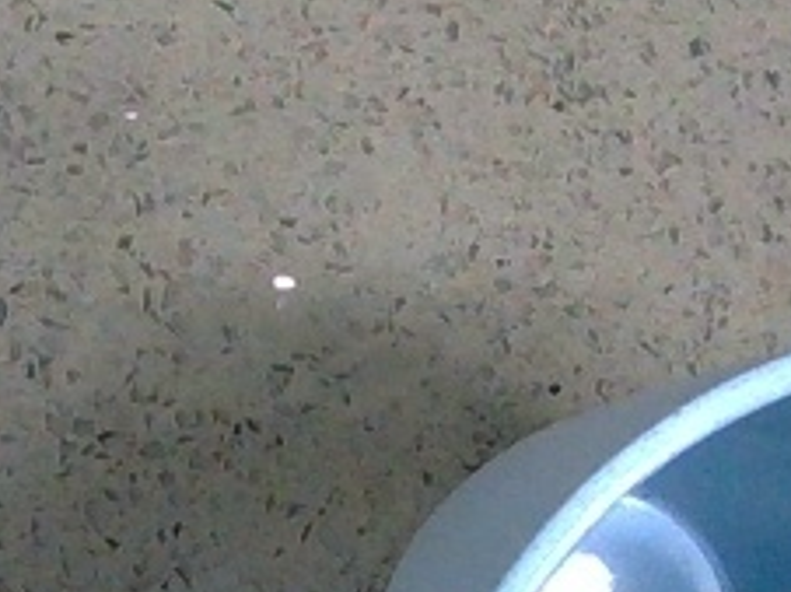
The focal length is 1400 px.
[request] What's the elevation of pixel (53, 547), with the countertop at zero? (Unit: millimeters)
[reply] Around 0 millimeters
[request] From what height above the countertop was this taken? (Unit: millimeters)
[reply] Around 190 millimeters
